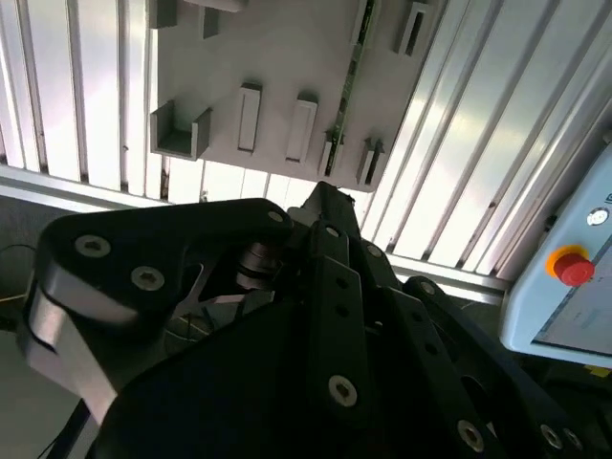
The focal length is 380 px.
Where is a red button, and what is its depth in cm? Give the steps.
Pixel: (575, 270)
Opposite edges: (561, 256), (587, 281)
Apparent size = √((587 − 561)² + (281 − 256)²) = 36 px
Actual size ≈ 3.0 cm
Distance = focal length × actual size ÷ apparent size = 380 × 3.0 ÷ 36 = 31.7 cm
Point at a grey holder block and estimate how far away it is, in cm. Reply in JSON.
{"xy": [175, 142], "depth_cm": 32.1}
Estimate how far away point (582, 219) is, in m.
0.33
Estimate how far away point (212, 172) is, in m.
0.36
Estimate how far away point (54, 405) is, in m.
1.40
